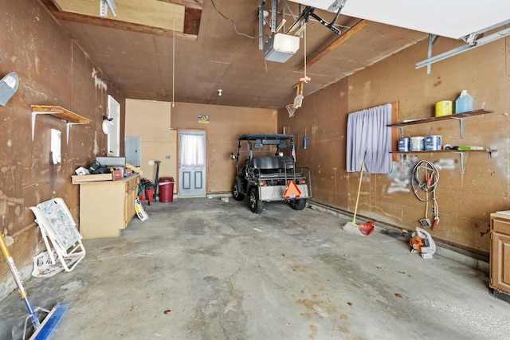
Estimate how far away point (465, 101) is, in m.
2.834
